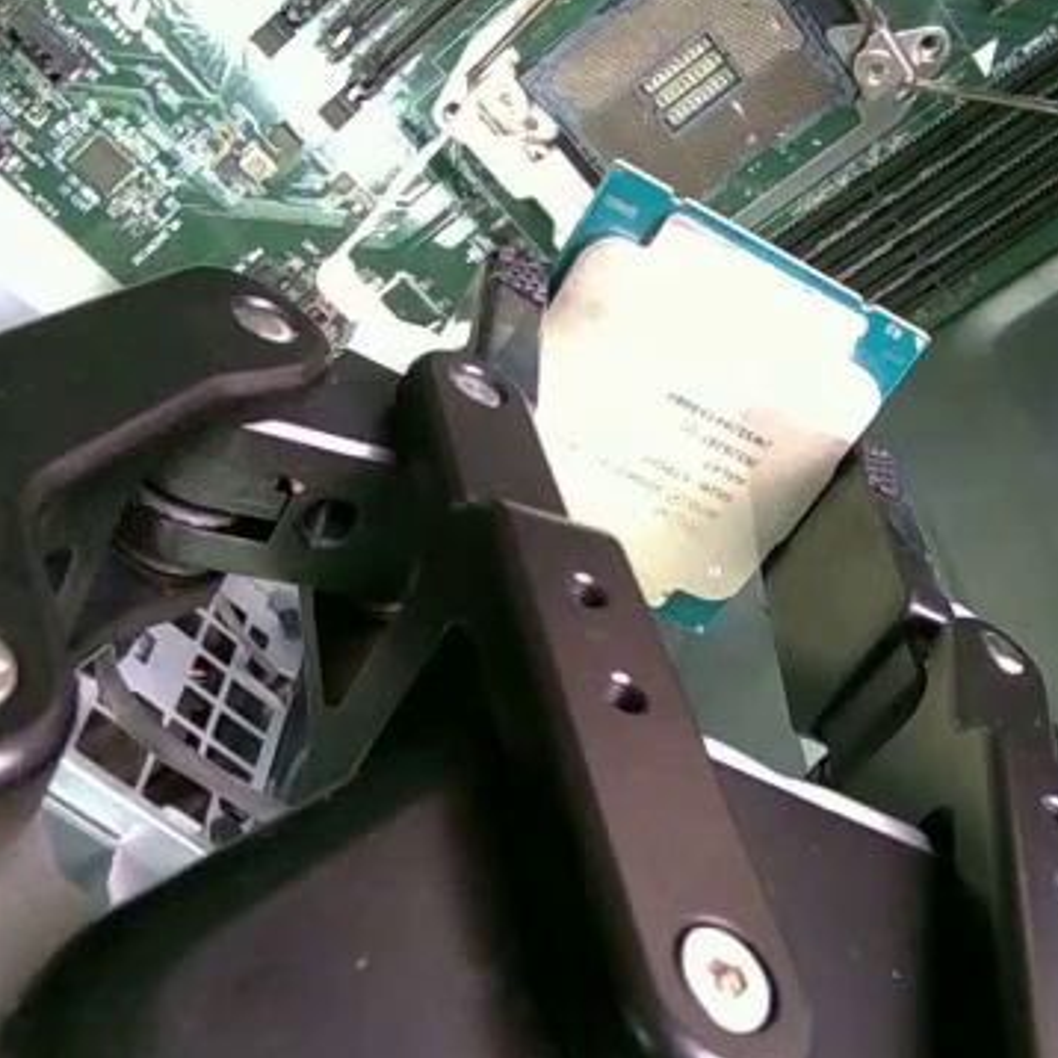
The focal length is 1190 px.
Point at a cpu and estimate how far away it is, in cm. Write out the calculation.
Position in the image: (743, 397)
Edge pixels: (553, 299), (819, 491)
Size in the image = sqrt((819 - 553)^2 + (491 - 299)^2) = 328 px
True size ≈ 4.2 cm
Depth = focal length * true size / size in the image = 1190 * 4.2 / 328 = 15.2 cm
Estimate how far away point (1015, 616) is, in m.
0.225
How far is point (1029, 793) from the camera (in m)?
0.093
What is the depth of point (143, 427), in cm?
8.4
